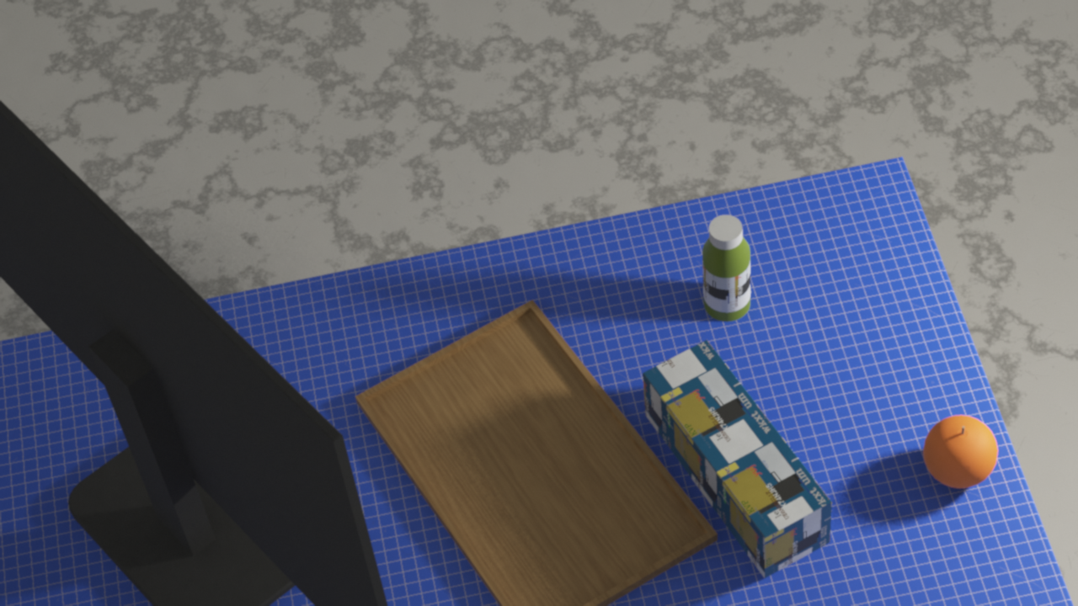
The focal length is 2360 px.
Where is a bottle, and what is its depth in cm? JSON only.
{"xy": [726, 270], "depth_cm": 214.6}
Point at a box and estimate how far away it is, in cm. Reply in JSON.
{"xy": [737, 459], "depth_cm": 203.8}
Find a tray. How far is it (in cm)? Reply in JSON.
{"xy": [535, 467], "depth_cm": 212.9}
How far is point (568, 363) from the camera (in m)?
2.19
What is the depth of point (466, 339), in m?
2.21
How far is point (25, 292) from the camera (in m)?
2.12
